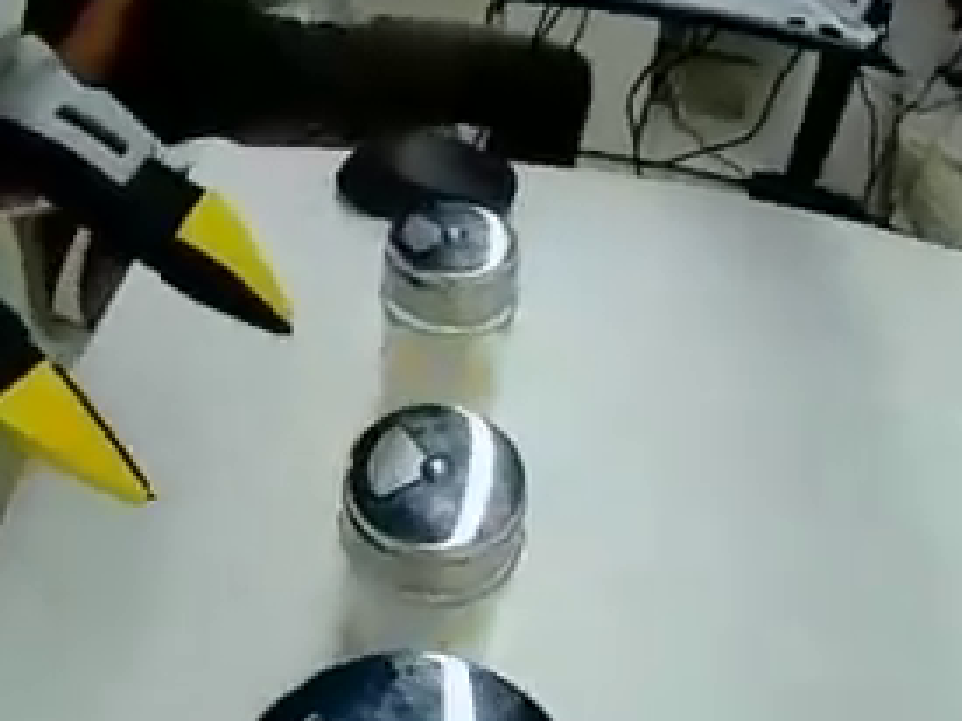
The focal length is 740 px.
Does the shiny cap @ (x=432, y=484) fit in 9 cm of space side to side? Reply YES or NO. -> YES
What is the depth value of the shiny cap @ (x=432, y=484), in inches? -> ~7.1 in
